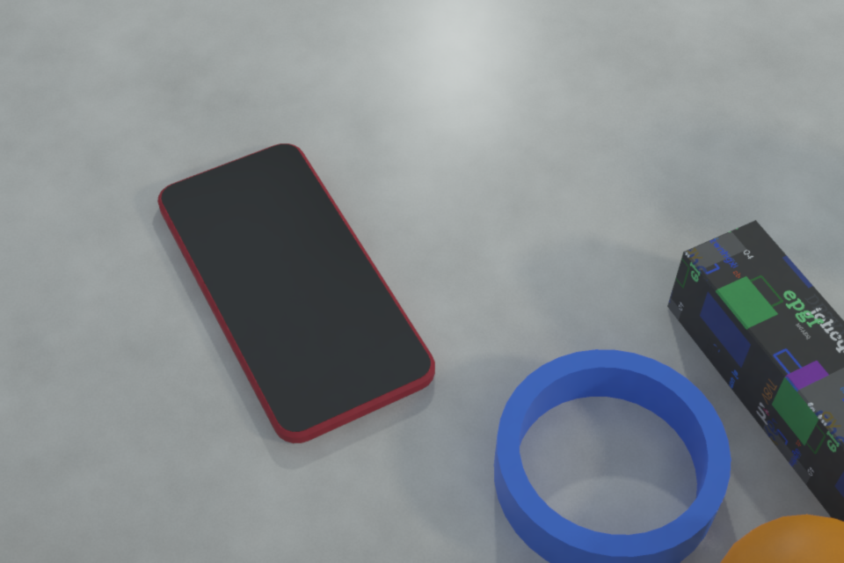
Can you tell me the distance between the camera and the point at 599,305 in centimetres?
56.3

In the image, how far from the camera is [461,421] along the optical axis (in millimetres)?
526

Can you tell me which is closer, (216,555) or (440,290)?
(216,555)

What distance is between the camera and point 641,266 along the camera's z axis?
576 mm

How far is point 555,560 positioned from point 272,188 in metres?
0.227

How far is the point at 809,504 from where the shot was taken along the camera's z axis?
1.654ft

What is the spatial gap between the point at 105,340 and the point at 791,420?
0.982 feet

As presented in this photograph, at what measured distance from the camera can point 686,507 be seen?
503 mm

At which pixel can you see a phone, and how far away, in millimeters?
(294,292), 556 millimeters

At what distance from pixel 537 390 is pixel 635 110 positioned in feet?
0.644

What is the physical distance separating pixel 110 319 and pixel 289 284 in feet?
0.273

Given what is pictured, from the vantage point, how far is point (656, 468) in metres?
0.513

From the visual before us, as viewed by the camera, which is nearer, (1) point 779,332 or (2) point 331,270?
(1) point 779,332

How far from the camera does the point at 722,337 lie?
1.724ft

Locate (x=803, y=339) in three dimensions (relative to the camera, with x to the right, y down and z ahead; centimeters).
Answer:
(15.7, 2.4, 50.1)

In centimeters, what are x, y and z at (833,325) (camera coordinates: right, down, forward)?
(17.1, 1.8, 50.5)

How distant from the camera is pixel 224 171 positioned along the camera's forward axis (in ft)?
1.963

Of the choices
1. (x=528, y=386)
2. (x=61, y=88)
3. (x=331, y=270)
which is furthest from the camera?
(x=61, y=88)
